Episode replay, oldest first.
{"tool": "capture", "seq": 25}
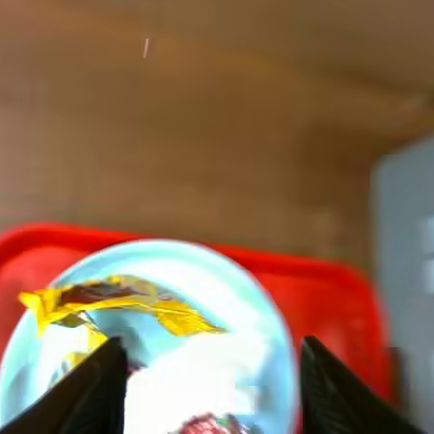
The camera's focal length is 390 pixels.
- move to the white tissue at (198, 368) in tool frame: 0.010 m left, 0.112 m down and 0.100 m forward
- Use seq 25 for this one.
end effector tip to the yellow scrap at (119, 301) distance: 0.143 m
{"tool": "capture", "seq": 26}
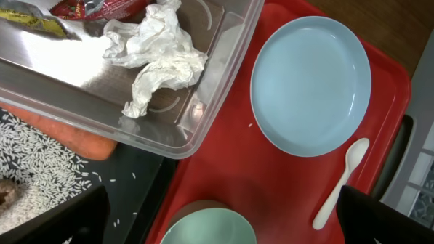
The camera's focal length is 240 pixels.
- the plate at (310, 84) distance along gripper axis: 0.244 m
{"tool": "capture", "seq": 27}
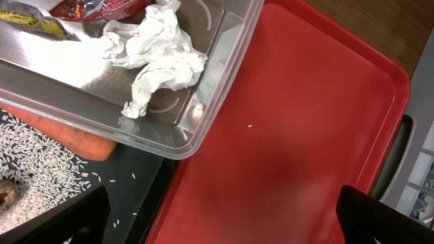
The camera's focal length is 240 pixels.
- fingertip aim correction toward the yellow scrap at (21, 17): 0.168 m left and 0.059 m up
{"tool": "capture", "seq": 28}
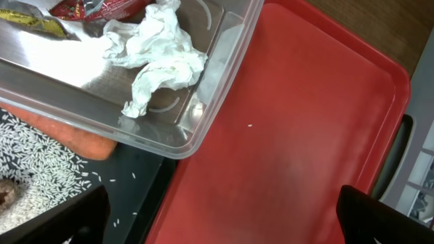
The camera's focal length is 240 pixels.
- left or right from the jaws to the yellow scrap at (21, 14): left
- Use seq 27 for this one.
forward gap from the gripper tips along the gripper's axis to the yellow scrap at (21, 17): 0.139 m
